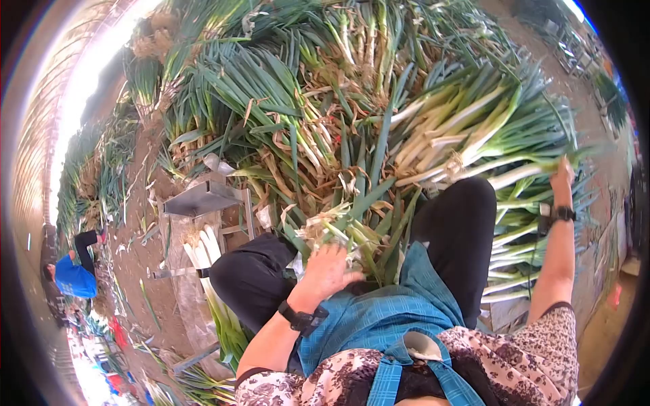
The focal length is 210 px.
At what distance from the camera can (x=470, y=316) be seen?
1.027ft

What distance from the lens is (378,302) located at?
0.38m

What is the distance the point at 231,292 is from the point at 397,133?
0.75 metres

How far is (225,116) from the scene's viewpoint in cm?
92.3

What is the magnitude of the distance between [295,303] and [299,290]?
0.03 m

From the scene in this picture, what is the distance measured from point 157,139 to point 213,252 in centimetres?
128.8

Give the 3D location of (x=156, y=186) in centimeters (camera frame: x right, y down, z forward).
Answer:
(-120.3, -15.4, 107.5)

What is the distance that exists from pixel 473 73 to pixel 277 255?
3.217ft

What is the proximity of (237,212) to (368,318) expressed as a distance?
2.667 feet

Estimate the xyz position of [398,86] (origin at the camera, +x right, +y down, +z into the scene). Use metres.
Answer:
(0.312, -0.551, 0.787)

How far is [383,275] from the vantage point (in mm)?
572

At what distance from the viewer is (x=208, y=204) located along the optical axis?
739 mm

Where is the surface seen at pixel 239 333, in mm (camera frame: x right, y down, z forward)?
(-303, 424, 563)

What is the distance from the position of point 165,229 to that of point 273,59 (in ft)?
3.86

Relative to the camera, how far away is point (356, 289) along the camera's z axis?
61.3 centimetres

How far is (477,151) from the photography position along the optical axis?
52.5 cm

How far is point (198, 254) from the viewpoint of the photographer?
0.63 m

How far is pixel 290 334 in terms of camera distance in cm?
30.8
